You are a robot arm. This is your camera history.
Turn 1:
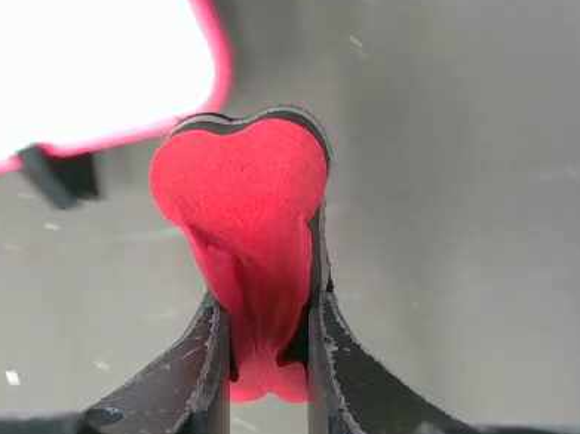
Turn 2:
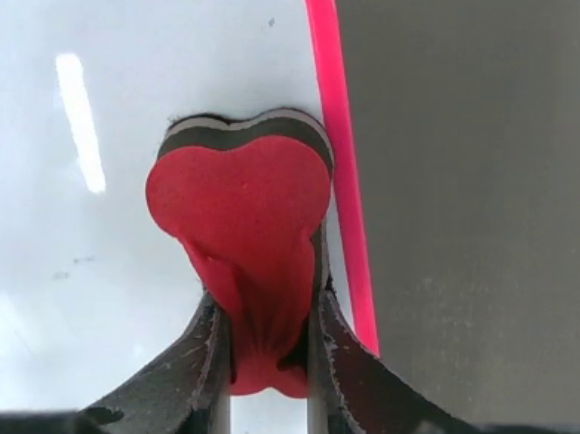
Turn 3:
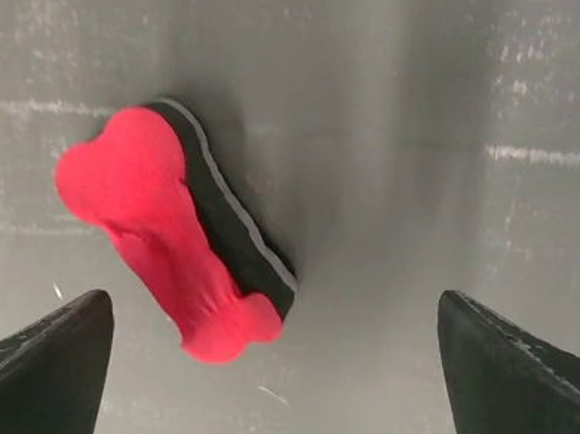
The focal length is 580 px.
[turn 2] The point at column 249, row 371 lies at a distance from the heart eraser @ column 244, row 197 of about 40 millimetres.
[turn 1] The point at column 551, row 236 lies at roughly 200 millimetres from the camera.
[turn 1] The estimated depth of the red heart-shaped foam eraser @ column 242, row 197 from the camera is 115 millimetres.
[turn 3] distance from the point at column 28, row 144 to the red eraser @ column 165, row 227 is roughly 54 millimetres
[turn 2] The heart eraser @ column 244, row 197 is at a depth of 121 millimetres.
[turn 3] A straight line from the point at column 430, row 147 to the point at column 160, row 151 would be 71 millimetres long.
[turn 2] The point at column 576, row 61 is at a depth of 269 millimetres.
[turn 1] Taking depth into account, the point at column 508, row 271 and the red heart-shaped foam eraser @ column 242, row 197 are 128 millimetres apart.
